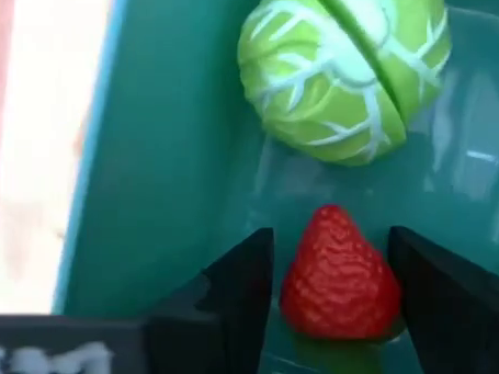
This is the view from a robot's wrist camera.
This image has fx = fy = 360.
[request] Given a 0.07 m finger opening, is the red strawberry seen at (x=340, y=293) narrow enough?
A. Yes B. No
[reply] A.
[request] In which direction, left or right, would the red strawberry seen at (x=340, y=293) need to slide to be horizontally centred in this wrist-camera image?
A. right B. left
[reply] B.
